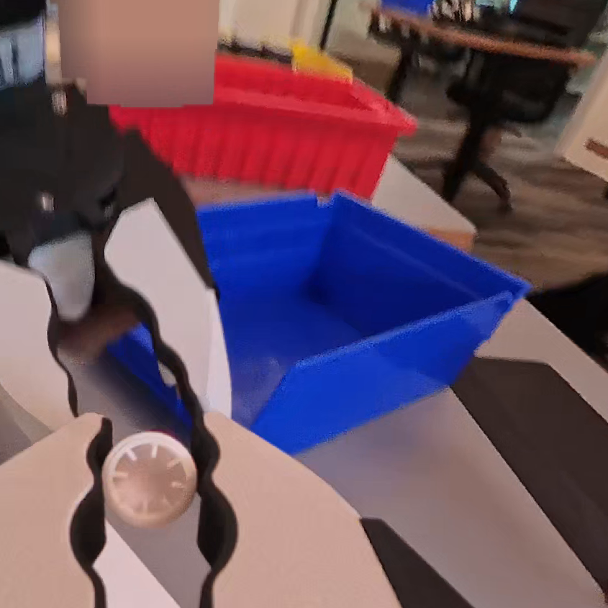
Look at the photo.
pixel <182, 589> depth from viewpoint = 29.3 cm
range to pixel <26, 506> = 8.4 cm
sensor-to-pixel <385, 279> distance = 62.1 cm
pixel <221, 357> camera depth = 20.7 cm
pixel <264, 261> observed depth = 60.2 cm
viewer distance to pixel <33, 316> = 19.1 cm
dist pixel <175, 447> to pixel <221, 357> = 10.2 cm
